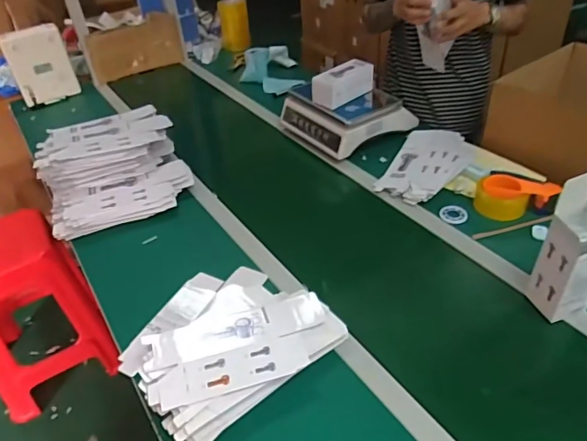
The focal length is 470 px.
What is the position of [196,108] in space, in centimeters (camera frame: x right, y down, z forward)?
(-41.5, -47.8, 198.9)

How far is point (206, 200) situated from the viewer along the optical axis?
3.635 feet

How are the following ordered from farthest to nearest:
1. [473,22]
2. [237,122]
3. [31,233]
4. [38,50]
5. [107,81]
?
[237,122], [107,81], [38,50], [31,233], [473,22]

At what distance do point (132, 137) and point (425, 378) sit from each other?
2.845ft

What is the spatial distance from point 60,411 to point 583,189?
162.7 cm

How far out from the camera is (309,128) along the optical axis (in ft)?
4.141

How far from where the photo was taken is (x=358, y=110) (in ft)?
3.961

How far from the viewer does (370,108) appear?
1.223 metres

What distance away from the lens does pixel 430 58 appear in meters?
1.211

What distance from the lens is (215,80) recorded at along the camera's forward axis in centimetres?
179.8

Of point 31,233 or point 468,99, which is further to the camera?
point 31,233

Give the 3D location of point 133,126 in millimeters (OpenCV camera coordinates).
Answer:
(-420, -248, 1230)

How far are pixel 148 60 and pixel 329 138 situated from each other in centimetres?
98.2

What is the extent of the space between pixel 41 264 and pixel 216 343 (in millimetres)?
920

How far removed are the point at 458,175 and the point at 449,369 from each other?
1.616 ft

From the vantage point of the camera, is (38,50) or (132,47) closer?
(38,50)

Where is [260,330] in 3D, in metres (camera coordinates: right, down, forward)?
(-0.053, 0.179, 0.762)

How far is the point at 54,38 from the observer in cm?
159.8

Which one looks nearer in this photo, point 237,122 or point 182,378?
point 182,378

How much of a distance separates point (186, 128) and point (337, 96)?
1.014 meters

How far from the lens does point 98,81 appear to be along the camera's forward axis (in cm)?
174.5

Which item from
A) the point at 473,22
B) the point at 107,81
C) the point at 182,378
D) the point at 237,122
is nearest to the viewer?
the point at 182,378

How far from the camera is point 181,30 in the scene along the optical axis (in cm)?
180.1
